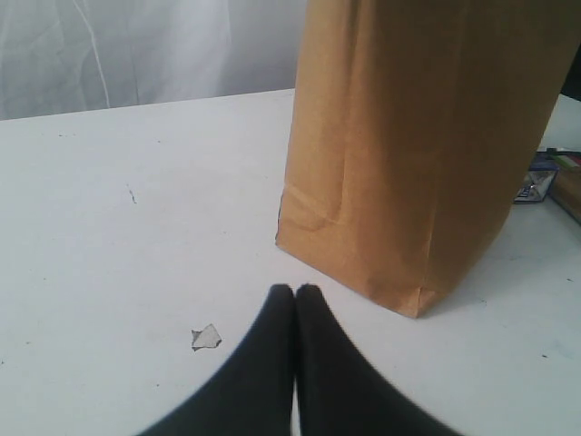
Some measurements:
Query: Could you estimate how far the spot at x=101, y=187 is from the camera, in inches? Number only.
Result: 18.9
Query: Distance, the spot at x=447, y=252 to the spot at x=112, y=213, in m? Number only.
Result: 0.312
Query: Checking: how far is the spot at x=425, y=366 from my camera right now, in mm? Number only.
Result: 303
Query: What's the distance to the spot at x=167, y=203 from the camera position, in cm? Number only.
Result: 46.0
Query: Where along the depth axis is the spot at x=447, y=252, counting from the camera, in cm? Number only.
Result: 32.0
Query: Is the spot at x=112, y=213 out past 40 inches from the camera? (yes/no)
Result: No.
